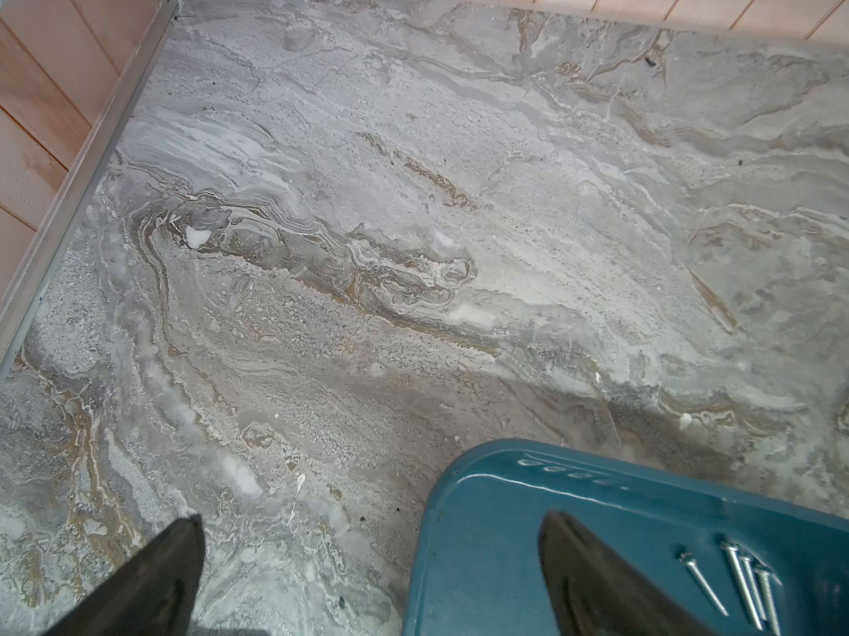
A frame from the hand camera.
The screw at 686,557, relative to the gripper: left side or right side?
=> Going by the photo, right.
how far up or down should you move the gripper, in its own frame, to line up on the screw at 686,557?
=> Go 0.131 m down.
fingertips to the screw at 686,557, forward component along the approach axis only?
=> I'd say 0.073 m.
